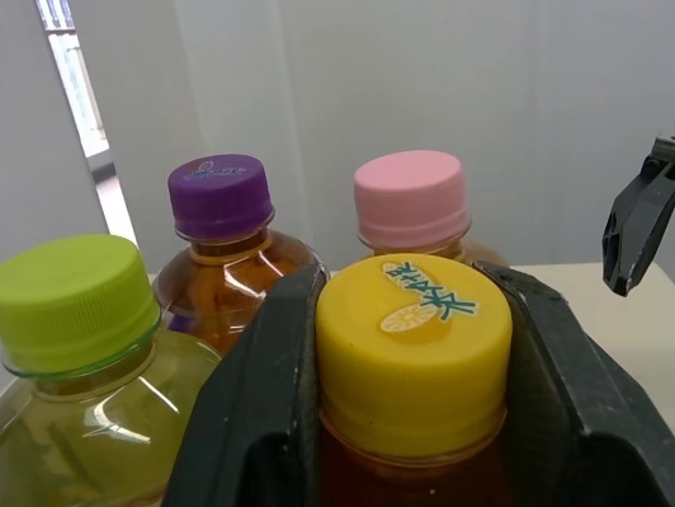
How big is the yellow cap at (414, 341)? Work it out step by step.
True size: about 3.4 cm
Endpoints: (414, 254), (414, 458)
Apparent size = 458 - 254 = 204 px
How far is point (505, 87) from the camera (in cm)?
82.3
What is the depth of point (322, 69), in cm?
83.4
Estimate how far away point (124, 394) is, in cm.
10.8
